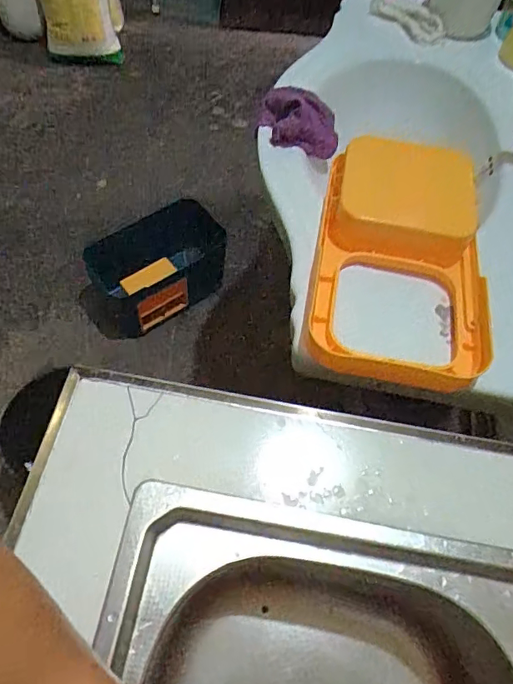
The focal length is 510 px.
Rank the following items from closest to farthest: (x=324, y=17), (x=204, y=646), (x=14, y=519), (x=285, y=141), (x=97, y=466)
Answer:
(x=14, y=519) < (x=97, y=466) < (x=204, y=646) < (x=285, y=141) < (x=324, y=17)

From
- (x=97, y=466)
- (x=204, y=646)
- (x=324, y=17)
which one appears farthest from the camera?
(x=324, y=17)

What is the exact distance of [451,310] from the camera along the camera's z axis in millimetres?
598

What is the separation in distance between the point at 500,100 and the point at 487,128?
0.067m

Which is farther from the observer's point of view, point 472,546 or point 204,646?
point 204,646

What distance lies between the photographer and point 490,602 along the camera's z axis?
0.458 m

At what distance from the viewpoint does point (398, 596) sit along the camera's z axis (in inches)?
22.14

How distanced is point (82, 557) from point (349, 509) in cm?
26.1

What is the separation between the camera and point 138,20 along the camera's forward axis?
0.944 ft

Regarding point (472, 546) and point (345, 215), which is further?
point (345, 215)

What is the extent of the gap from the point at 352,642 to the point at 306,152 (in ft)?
2.065

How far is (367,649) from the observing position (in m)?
0.568

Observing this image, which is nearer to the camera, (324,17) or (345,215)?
(345,215)

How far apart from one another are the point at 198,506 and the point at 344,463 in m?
0.144

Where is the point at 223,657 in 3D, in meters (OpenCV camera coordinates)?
(-0.036, 0.346, 0.566)

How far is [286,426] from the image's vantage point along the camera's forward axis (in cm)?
50.9

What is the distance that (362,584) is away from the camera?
1.858 feet

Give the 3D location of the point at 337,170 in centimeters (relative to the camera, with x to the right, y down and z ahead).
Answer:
(10.8, -22.9, 67.8)

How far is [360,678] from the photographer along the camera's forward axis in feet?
1.835

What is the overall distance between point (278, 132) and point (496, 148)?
321 mm

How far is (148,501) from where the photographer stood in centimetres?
45.7

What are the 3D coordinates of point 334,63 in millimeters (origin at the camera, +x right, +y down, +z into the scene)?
(130, -462, 841)
